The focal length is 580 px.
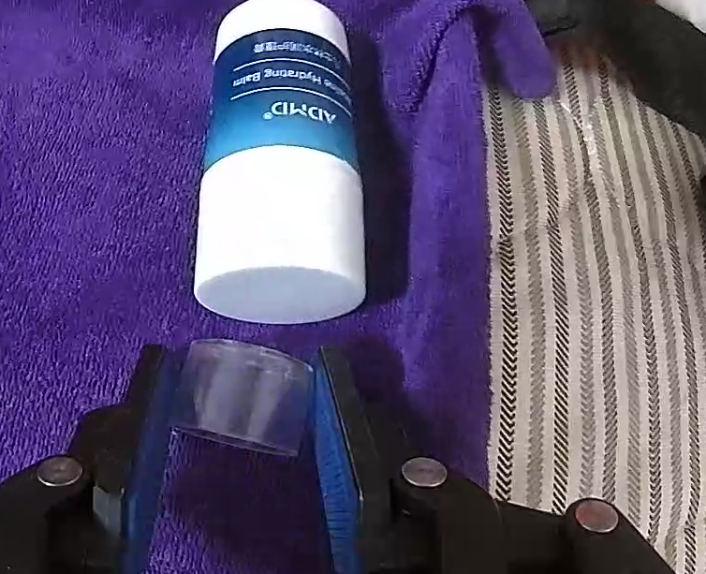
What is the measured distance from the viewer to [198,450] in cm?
12.1

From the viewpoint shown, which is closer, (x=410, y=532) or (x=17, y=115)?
(x=410, y=532)

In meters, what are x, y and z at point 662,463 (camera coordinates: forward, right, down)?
(0.141, 0.089, 0.051)

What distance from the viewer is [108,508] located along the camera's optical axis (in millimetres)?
71

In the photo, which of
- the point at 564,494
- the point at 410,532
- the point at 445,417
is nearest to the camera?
the point at 410,532

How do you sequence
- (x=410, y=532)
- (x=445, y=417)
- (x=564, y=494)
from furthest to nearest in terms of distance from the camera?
(x=564, y=494) → (x=445, y=417) → (x=410, y=532)

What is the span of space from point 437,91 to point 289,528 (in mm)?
107

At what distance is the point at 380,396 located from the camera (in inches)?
5.16

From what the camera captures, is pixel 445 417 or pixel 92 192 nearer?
pixel 445 417

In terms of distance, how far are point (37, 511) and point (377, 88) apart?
133mm

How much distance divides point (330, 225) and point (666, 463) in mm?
119

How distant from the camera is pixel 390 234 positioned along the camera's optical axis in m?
0.14

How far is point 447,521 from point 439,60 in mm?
110

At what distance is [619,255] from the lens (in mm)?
163

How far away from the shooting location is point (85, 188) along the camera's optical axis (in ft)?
0.46

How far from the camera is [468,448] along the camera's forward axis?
101mm

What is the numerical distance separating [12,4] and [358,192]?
13.7 cm

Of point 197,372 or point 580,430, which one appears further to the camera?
point 580,430

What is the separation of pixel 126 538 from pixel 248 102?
89mm

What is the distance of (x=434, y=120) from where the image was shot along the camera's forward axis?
0.13 m

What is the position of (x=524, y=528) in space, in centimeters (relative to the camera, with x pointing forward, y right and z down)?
(7.8, 2.7, 3.6)

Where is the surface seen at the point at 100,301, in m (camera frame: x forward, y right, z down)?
(0.129, -0.060, 0.005)

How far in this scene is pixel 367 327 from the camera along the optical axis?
5.38 inches
